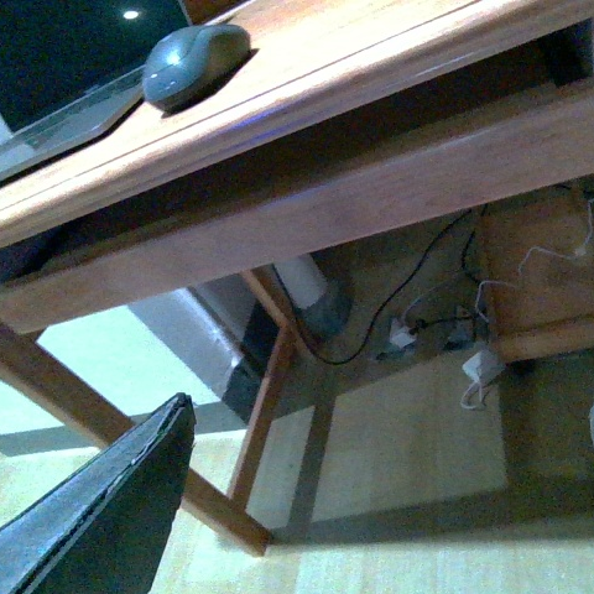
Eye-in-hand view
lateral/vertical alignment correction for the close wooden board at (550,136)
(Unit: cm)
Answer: 9.3 to the right; 1.8 up
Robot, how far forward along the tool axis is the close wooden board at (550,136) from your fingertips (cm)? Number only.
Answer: 18.3
